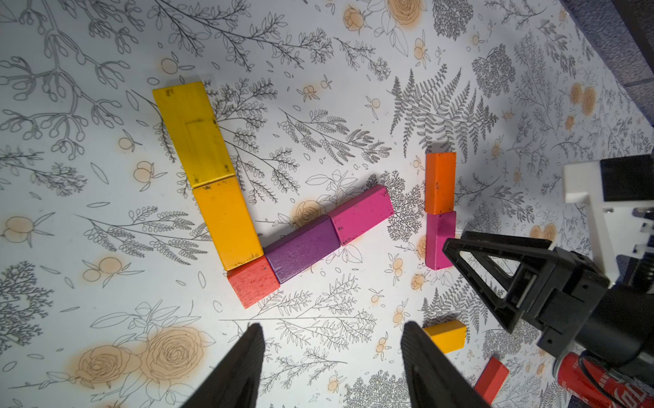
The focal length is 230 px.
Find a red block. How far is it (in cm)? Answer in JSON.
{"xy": [253, 283], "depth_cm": 17.8}
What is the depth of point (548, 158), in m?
0.336
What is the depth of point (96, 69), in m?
0.138
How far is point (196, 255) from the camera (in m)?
0.172
